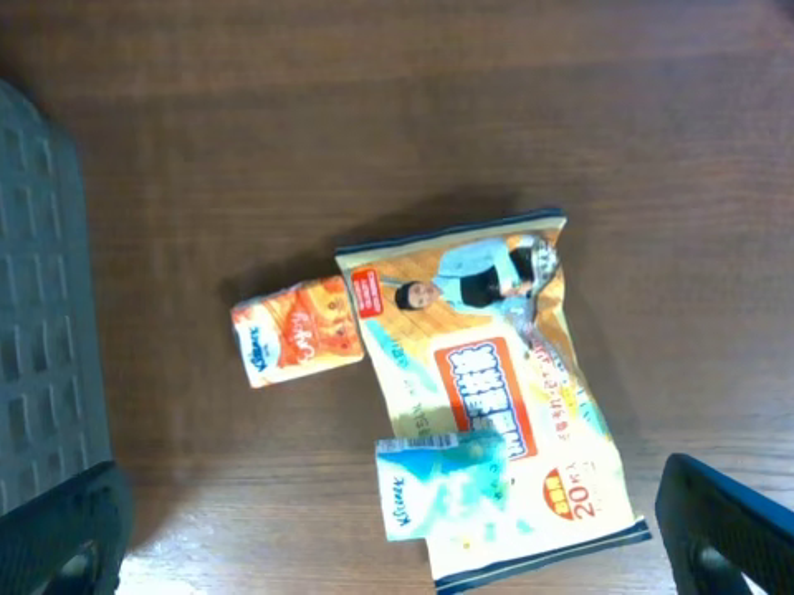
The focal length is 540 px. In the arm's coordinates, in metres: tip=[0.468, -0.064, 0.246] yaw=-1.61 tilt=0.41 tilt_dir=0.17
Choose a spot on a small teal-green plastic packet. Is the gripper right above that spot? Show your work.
Small teal-green plastic packet: at (442, 471)
Spot straight below the gripper: (429, 337)
Offset right in the picture: about 0.009 m
Offset up in the picture: about -0.073 m
Picture right, in the arm's axes = (cos(yaw), sin(yaw)) = (cos(-1.61), sin(-1.61)) = (-0.039, -0.999)
Picture up, in the arm's axes = (-sin(yaw), cos(yaw)) = (0.999, -0.039)
Move = offset right * picture right + offset up * picture up = 0.009 * (-0.039, -0.999) + (-0.073) * (0.999, -0.039) = (-0.073, -0.006) m
Goal = tip + move = (0.468, -0.064) + (-0.073, -0.006) = (0.395, -0.070) m
Length of the move = sqrt((-0.073)^2 + (-0.006)^2) = 0.073 m
Lined up (within 0.02 m)? 0.073 >= 0.02, so no
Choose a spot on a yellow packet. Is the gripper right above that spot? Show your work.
Yellow packet: at (457, 288)
Spot straight below the gripper: (429, 337)
Offset right in the picture: about 0.016 m
Offset up in the picture: about 0.029 m
Picture right, in the arm's axes = (cos(yaw), sin(yaw)) = (cos(-1.61), sin(-1.61)) = (-0.039, -0.999)
Picture up, in the arm's axes = (-sin(yaw), cos(yaw)) = (0.999, -0.039)
Move = offset right * picture right + offset up * picture up = 0.016 * (-0.039, -0.999) + 0.029 * (0.999, -0.039) = (0.028, -0.017) m
Goal = tip + move = (0.468, -0.064) + (0.028, -0.017) = (0.496, -0.081) m
Length of the move = sqrt(0.028^2 + (-0.017)^2) = 0.033 m
Lined up (within 0.02 m)? 0.033 >= 0.02, so no
